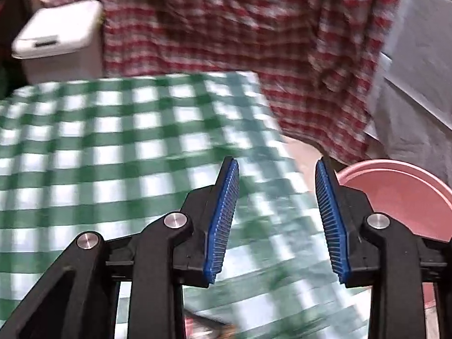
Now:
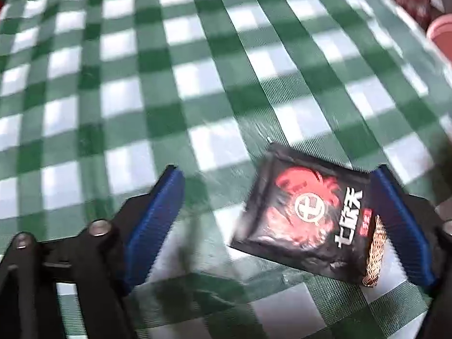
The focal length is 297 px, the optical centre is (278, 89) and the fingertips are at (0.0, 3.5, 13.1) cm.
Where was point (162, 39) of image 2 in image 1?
[95, 198]
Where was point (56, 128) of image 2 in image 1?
[21, 247]
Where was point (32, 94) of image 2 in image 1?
[5, 216]
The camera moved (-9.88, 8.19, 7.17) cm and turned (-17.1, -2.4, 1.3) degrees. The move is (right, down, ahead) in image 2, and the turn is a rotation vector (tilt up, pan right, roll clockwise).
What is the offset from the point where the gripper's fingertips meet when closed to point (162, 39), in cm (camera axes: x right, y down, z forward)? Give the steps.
Match in image 1: (95, 198)
Lens distortion: too large to triangulate
Depth ≈ 23.6 cm
Right of the camera ≈ -9.8 cm
Down from the camera ≈ -4.3 cm
From the fingertips = (right, down, depth) - fingertips = (-9.8, -4.3, 23.6) - (0.0, 3.5, 13.1) = (-9.8, -7.8, 10.5) cm
Between the fingers? no
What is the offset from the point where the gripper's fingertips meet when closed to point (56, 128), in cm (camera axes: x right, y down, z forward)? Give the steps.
Match in image 1: (21, 247)
Lens distortion: too large to triangulate
Depth ≈ 17.3 cm
Right of the camera ≈ -16.4 cm
Down from the camera ≈ 2.8 cm
From the fingertips = (right, down, depth) - fingertips = (-16.4, 2.8, 17.3) - (0.0, 3.5, 13.1) = (-16.4, -0.7, 4.2) cm
Between the fingers? no
